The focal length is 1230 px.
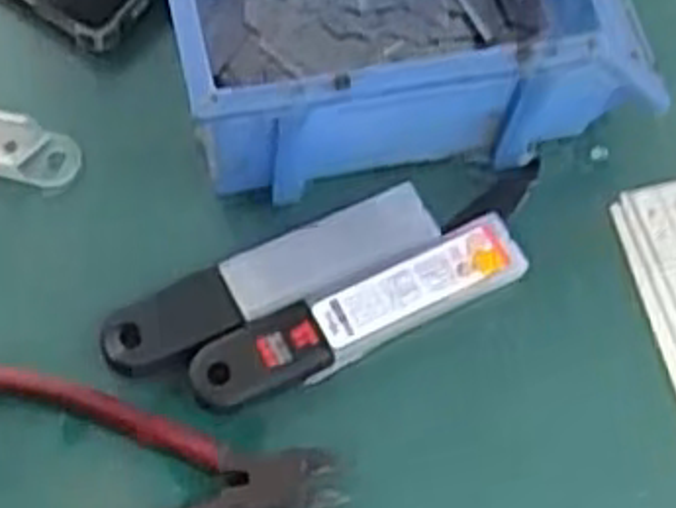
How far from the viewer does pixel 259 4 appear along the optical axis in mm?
498

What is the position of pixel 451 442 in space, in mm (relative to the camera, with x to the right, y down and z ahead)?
(40, 67, 441)

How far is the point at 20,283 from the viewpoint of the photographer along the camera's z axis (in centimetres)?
44.1

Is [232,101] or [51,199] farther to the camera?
[51,199]

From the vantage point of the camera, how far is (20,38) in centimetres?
48.7

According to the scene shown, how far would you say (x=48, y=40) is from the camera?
489mm

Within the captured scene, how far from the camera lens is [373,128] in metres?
0.432

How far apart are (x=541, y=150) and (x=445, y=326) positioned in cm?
8.1

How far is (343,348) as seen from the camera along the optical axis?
0.438 meters

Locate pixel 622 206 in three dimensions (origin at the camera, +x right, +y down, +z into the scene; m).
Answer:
(0.109, -0.018, 0.482)

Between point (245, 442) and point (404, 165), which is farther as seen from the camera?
point (404, 165)

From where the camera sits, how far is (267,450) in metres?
0.426

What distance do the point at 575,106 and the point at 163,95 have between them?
0.158 meters

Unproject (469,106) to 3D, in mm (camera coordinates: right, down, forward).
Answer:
(46, -51, 435)

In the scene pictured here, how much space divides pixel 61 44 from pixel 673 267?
9.96 inches

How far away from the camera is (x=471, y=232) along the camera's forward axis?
1.504 feet

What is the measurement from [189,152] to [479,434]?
15.2 centimetres

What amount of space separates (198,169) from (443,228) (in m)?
0.095

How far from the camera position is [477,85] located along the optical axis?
0.420 m

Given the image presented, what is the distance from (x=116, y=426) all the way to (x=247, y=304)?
63 millimetres
